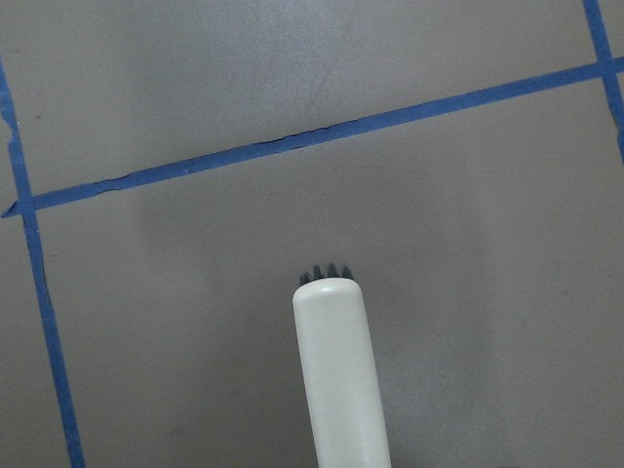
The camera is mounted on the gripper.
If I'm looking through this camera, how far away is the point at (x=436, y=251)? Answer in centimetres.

29.9cm or so.

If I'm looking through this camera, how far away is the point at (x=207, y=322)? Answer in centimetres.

30.2cm or so.

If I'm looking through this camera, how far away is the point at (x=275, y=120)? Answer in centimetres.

30.4cm or so.

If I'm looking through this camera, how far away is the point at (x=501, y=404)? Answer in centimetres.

29.5cm or so.

